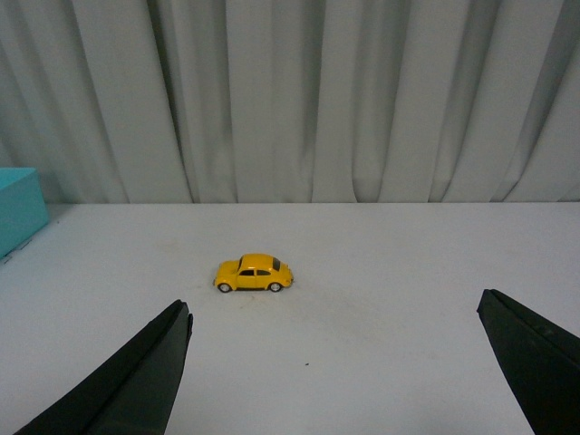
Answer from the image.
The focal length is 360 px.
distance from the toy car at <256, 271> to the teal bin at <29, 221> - 16.5 inches
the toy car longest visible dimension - 3.8 inches
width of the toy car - 1.7 inches
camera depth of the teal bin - 23.2 inches
